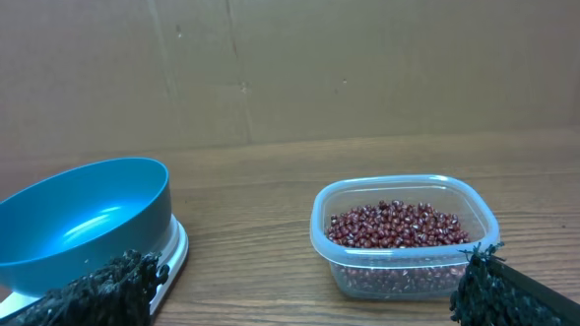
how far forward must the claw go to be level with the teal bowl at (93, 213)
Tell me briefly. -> Approx. 23.7 cm.
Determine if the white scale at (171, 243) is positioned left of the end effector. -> Yes.
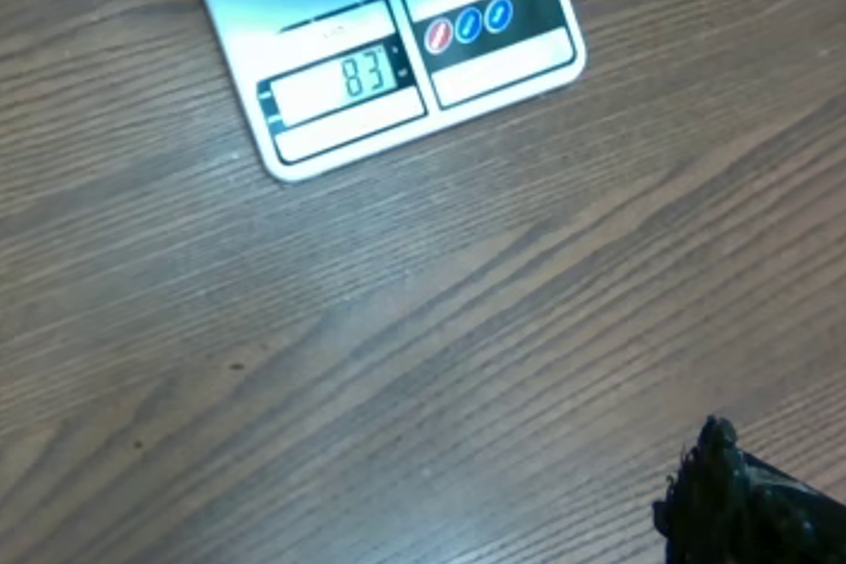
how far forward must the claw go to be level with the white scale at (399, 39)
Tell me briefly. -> Approx. 26.4 cm.
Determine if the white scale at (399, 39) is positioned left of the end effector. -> No.
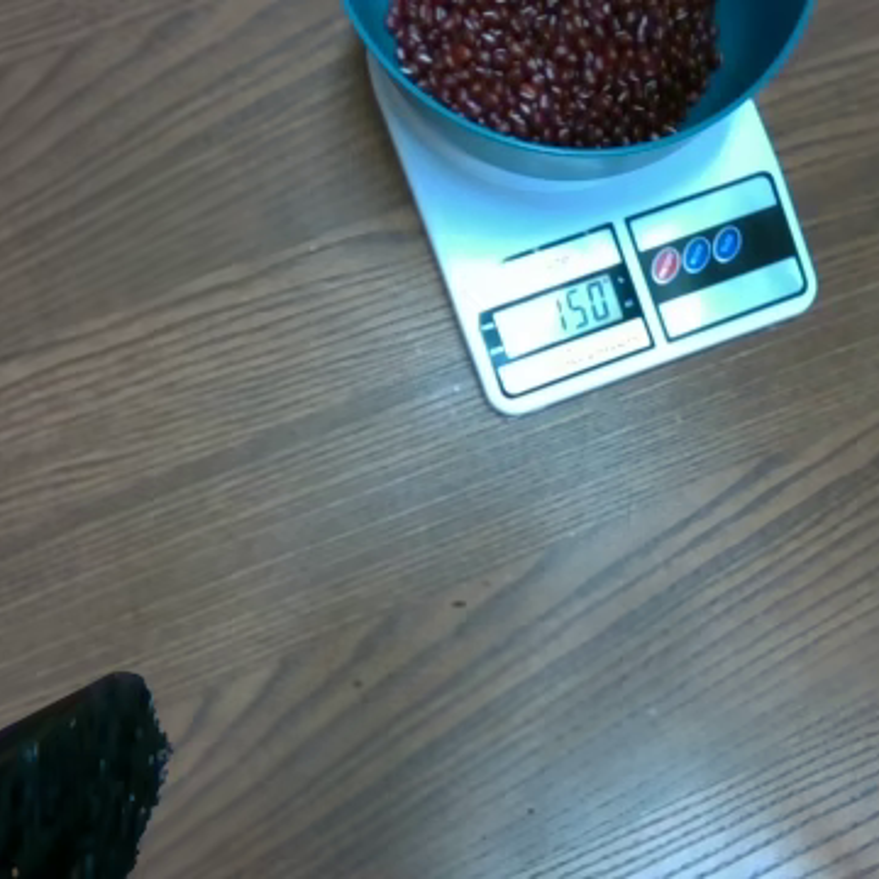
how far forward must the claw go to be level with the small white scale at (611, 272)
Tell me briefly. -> Approx. 26.2 cm.
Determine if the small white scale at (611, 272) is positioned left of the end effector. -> No.
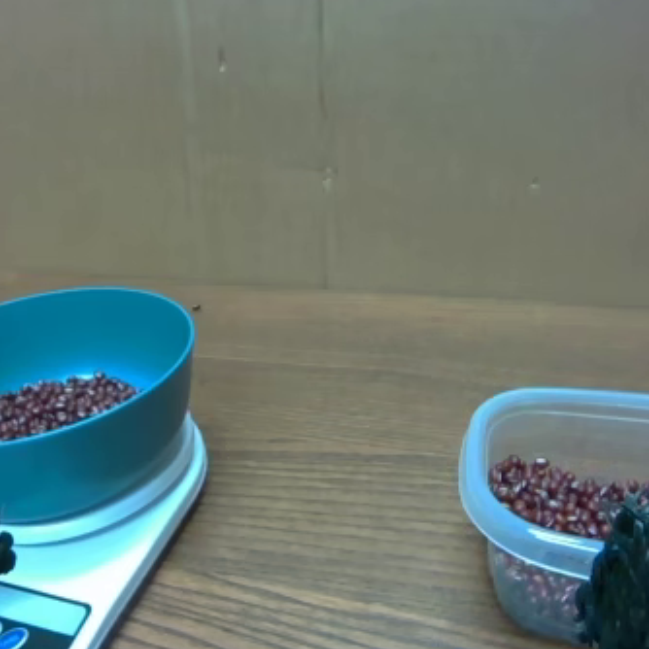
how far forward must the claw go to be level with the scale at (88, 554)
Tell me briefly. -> Approx. 16.0 cm.
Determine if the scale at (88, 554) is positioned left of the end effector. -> Yes.
